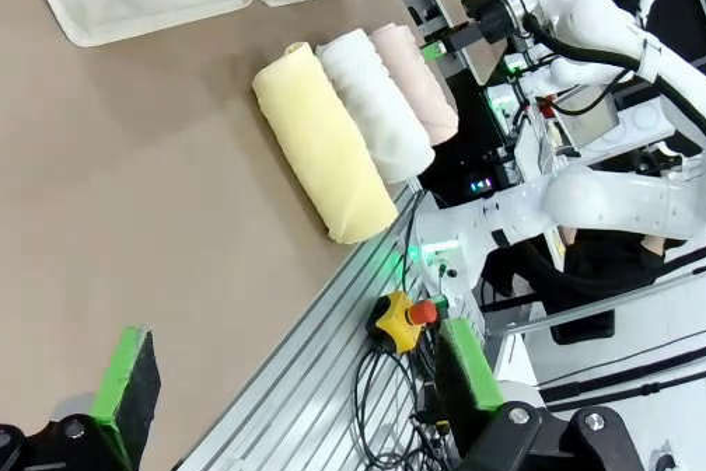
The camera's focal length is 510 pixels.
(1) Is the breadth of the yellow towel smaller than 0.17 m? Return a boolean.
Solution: True
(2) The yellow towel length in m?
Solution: 0.206 m.
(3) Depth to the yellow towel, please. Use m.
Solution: 0.518 m.
